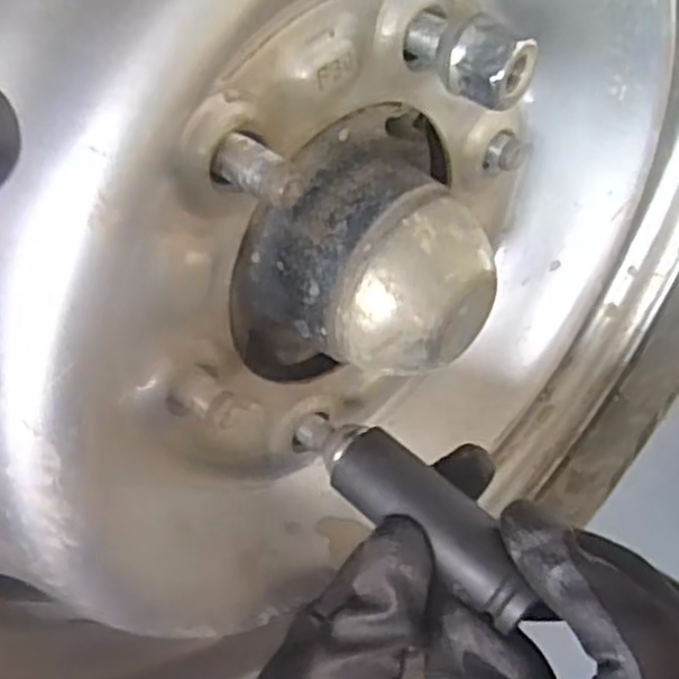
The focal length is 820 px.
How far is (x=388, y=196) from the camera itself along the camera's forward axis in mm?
238

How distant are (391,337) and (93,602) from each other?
0.354ft

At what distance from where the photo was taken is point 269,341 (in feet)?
0.93

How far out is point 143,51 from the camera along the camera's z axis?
0.15 m

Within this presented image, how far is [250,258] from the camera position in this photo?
0.818ft

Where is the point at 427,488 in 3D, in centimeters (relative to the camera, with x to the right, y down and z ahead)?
(3.0, 5.1, 27.8)

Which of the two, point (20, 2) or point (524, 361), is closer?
point (20, 2)

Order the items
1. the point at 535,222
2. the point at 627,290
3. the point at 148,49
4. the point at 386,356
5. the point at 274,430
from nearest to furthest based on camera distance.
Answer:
1. the point at 148,49
2. the point at 386,356
3. the point at 274,430
4. the point at 535,222
5. the point at 627,290

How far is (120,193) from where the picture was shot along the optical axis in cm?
15.2

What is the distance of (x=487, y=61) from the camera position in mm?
217

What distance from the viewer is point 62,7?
147 millimetres

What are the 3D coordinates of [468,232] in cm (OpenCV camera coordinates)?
(3.7, -3.1, 24.0)

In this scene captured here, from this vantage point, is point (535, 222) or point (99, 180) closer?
point (99, 180)

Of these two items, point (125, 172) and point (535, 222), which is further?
point (535, 222)

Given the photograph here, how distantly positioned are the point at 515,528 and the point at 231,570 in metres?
0.09

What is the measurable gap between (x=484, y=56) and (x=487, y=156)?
0.246 feet

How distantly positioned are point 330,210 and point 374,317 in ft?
0.11

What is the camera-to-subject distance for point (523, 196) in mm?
325

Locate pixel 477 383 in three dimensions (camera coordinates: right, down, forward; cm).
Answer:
(5.8, 1.9, 34.8)

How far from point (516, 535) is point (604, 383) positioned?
0.573 feet

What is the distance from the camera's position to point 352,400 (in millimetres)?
315

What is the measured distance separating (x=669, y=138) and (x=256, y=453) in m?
0.23

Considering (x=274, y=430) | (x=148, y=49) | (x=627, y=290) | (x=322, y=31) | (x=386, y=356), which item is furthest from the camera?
(x=627, y=290)
